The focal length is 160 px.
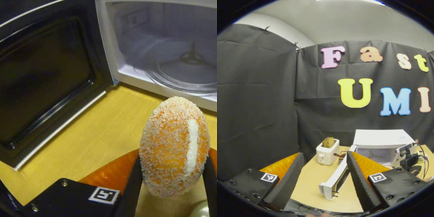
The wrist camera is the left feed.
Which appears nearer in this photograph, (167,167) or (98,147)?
(167,167)

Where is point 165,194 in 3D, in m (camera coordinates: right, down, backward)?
(0.038, 0.085, -0.112)

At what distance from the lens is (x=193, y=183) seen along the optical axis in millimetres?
104

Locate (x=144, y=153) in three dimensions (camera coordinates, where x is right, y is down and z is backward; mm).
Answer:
(27, 44, -126)

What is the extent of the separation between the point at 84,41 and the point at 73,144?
0.212 m

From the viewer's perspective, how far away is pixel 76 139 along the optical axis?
0.304m

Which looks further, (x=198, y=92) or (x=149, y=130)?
(x=198, y=92)

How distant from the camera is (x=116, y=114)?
316mm

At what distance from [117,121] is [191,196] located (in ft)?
0.649

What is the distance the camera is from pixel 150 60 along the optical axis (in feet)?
1.096

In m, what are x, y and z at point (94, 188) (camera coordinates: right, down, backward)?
(-0.014, 0.055, -0.088)

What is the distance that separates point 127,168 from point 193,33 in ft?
1.390

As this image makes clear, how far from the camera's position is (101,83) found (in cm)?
33.4

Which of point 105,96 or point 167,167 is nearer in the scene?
point 167,167

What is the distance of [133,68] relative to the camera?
32.4cm

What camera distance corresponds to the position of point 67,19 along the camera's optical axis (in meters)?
0.216

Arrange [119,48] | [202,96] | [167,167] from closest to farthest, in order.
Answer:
[167,167] < [202,96] < [119,48]

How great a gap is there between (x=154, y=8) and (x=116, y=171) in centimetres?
44.2

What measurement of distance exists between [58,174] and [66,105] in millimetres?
149

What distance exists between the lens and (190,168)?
0.330 feet

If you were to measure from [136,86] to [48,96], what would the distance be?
0.594ft

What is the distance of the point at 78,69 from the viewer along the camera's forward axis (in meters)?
0.292

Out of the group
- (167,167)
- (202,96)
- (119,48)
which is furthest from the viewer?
(119,48)
